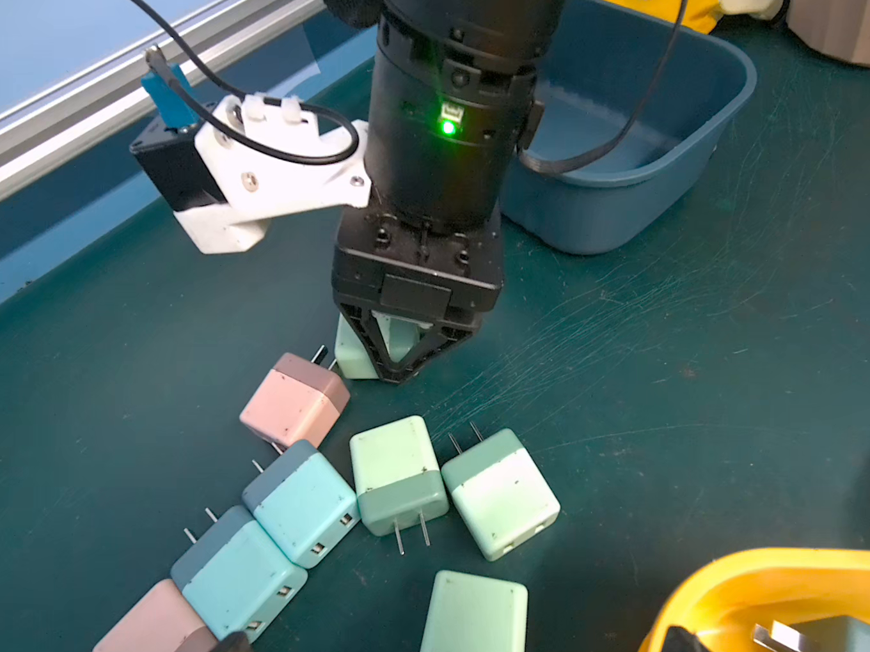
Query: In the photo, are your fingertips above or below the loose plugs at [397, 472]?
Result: below
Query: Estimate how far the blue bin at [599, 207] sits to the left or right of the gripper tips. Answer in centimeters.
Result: right by 8.1 cm
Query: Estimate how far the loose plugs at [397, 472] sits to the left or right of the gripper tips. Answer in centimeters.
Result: left by 2.7 cm
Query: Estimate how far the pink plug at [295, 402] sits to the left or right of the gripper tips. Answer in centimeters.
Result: left by 8.3 cm
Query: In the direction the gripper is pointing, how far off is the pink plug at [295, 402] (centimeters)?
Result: 13.1 cm
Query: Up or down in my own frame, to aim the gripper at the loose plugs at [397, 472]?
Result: down
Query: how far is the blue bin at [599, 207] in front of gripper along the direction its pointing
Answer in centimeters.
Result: 19.7 cm
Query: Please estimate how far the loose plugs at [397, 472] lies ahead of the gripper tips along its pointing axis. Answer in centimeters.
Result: 9.8 cm
